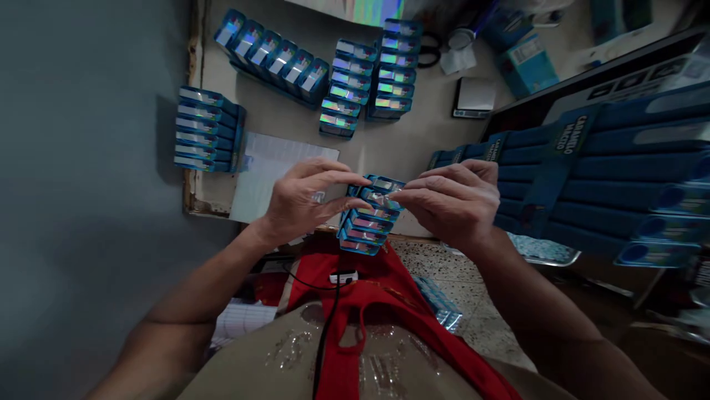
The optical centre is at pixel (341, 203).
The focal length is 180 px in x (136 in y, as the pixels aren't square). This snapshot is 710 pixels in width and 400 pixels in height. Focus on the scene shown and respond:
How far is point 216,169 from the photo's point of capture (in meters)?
0.406

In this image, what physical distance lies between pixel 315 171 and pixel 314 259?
509 mm

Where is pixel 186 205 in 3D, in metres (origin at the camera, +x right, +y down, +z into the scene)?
(-0.439, 0.009, 0.504)

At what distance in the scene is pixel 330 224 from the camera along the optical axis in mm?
555

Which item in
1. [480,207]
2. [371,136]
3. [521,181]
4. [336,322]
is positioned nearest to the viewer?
[480,207]

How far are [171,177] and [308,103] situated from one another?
41.7 centimetres

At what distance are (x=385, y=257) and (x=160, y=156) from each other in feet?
2.212

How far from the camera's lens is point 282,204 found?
0.171m

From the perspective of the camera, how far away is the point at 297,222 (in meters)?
0.183

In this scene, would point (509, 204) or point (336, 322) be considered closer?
point (336, 322)

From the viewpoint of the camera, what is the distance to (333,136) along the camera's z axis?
472mm

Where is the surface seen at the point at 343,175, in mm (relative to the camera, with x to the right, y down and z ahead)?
(3, -34, 173)

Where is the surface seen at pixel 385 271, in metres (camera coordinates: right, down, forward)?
(0.126, 0.257, 0.498)

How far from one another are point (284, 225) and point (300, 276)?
395 millimetres

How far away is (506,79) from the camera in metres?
0.472

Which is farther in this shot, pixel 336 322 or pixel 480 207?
pixel 336 322

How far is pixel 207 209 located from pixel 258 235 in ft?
1.442

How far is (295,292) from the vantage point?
43.2 centimetres

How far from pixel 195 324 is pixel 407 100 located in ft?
2.067

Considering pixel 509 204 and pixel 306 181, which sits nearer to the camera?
pixel 306 181

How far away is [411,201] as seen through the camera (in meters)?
0.177

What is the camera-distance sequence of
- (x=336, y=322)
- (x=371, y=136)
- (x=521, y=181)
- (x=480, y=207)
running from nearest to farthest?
(x=480, y=207) < (x=336, y=322) < (x=521, y=181) < (x=371, y=136)

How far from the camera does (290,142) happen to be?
0.474 meters
